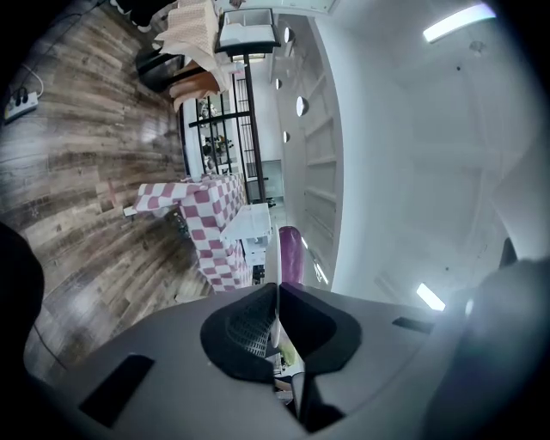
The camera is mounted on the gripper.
> Depth estimate for point (339,246), please.
Options: 2.2 m | 0.8 m | 1.3 m
2.2 m
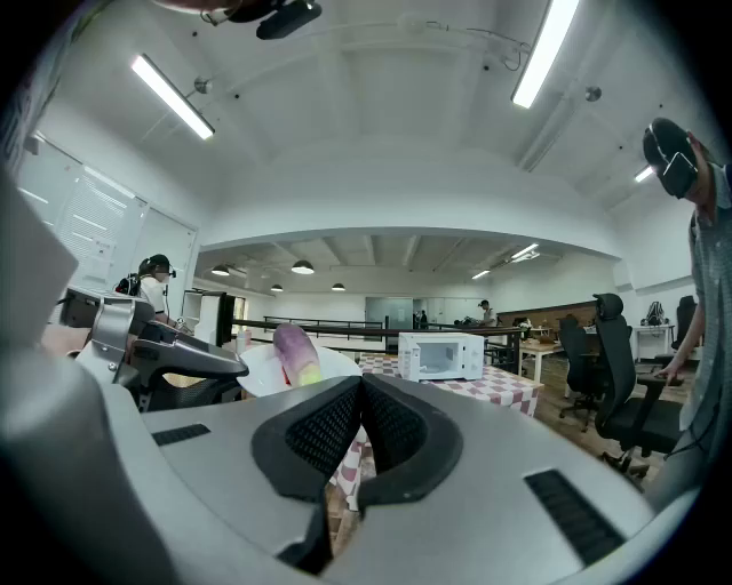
> Depth estimate for point (467,153), please.
Options: 2.0 m | 3.4 m | 1.2 m
2.0 m
